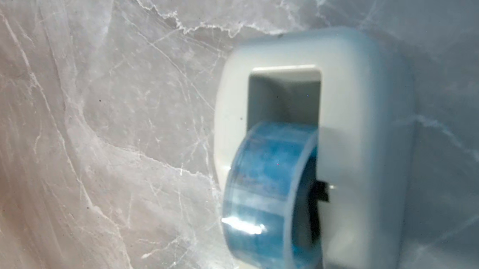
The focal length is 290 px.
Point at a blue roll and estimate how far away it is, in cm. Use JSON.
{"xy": [267, 199], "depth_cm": 7.5}
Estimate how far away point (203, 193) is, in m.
0.169
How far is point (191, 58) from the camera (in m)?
0.169
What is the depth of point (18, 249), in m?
0.332
